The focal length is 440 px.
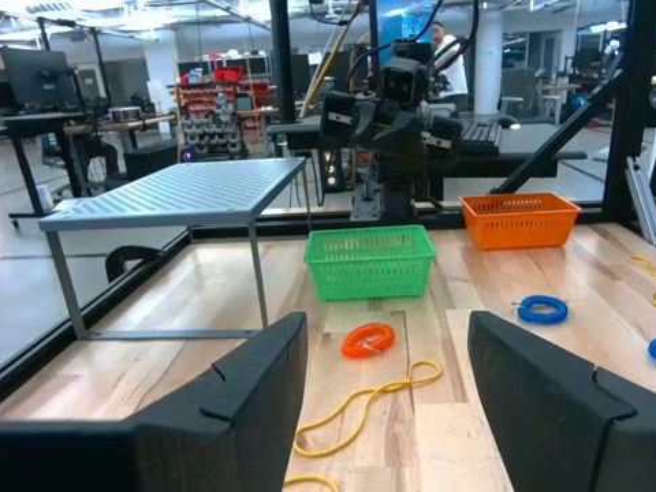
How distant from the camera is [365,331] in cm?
43.9

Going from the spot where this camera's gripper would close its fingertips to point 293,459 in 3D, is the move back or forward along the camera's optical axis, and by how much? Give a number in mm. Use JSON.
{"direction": "forward", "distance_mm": 190}

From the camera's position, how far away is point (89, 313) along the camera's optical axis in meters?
0.514

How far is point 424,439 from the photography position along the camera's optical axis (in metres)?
0.305

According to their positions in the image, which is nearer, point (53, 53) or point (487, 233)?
point (487, 233)

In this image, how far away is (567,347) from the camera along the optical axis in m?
0.390

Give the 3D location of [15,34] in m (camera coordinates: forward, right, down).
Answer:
(3.806, -2.593, -1.757)

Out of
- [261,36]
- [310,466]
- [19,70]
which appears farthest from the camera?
[261,36]

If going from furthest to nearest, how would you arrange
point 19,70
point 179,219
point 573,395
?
point 19,70 → point 179,219 → point 573,395

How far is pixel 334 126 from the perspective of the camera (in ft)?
1.954

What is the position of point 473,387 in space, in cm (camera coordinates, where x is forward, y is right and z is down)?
(35.0, 11.8, 11.5)

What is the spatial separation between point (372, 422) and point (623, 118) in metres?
0.613

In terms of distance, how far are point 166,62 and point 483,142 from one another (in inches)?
146.77

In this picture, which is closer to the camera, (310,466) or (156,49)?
(310,466)

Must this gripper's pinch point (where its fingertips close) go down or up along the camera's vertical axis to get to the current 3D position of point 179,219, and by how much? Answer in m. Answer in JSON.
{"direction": "up", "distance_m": 0.045}

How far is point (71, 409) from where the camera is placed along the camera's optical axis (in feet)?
1.228

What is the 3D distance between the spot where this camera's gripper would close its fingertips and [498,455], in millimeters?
232

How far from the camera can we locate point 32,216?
4183 mm

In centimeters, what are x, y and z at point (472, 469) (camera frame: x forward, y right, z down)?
(27.7, 9.3, 14.4)

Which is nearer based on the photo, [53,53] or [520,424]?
[520,424]

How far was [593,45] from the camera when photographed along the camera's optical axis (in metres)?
3.112

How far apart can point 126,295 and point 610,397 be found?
1.974 ft

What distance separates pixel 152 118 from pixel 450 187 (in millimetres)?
3596

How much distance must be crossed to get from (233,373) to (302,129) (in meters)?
1.112

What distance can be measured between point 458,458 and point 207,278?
429 millimetres

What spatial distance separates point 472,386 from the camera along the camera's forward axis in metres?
0.352

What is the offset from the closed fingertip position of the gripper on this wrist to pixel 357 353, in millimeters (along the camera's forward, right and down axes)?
(300, 12, 79)
